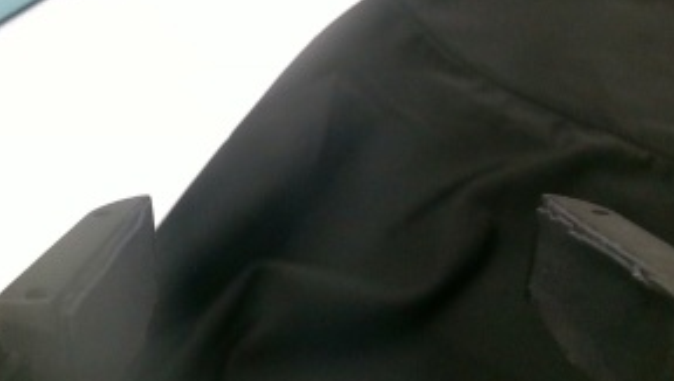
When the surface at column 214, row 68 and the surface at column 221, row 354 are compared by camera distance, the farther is the surface at column 214, row 68.
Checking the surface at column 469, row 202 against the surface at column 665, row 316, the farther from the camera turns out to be the surface at column 469, row 202.
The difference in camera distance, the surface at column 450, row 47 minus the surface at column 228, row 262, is 2.2in.
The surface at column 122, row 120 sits 8.0in from the camera.
